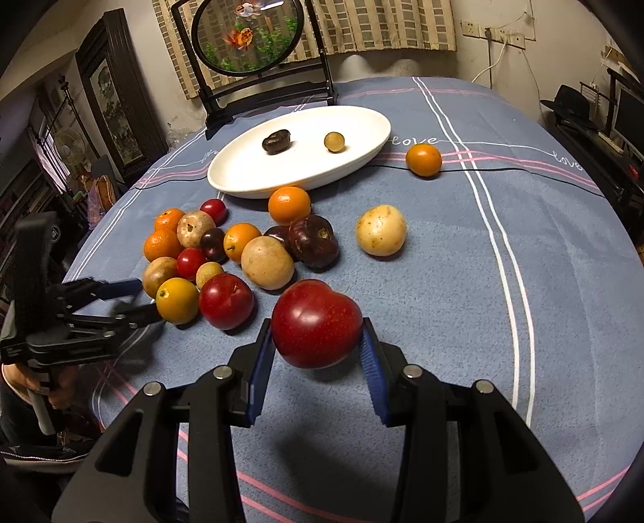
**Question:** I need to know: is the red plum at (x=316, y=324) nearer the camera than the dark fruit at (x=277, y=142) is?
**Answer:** yes

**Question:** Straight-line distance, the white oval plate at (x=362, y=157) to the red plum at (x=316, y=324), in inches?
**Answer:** About 7.4 in.

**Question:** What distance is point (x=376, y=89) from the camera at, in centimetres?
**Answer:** Point (x=376, y=89) sits about 48.5 cm away.

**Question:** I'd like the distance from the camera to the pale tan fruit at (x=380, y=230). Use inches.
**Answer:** Somewhere near 6.5 in.

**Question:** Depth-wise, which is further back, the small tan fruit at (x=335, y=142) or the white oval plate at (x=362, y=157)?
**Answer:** I think the small tan fruit.

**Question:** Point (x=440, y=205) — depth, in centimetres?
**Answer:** Depth: 20.4 cm.

